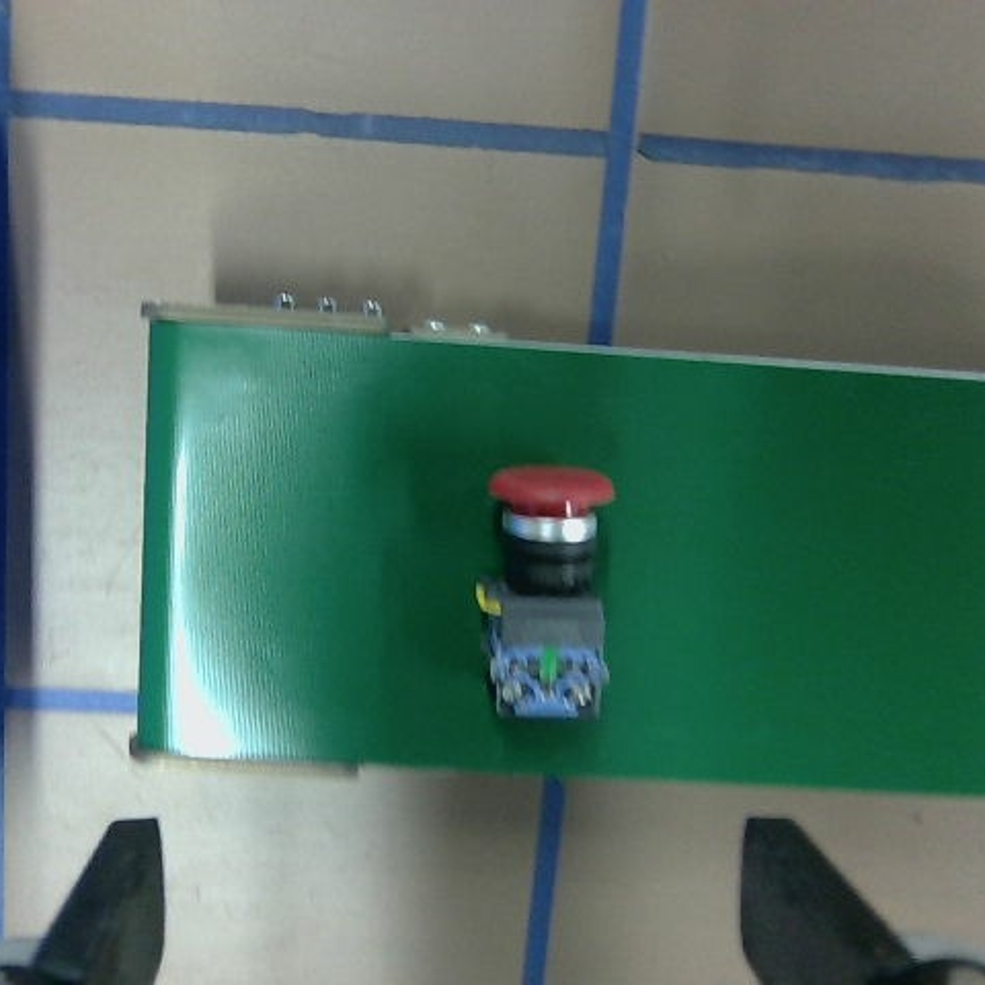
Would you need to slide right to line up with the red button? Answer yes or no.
yes
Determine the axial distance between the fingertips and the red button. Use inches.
6.0
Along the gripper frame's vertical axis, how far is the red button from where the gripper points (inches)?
up 1.7
